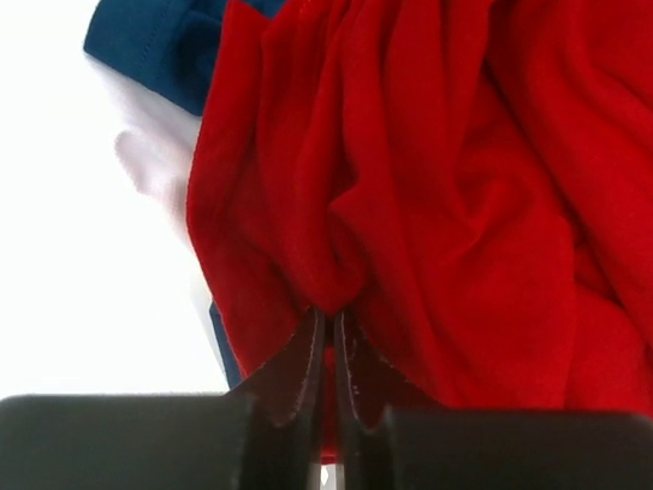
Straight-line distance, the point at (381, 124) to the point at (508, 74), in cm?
3.9 cm
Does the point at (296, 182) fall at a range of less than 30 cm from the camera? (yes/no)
yes
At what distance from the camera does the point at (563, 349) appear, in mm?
125 mm
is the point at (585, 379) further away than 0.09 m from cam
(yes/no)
yes
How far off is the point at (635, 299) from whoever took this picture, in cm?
13.0 cm
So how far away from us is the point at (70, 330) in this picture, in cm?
29.4 cm
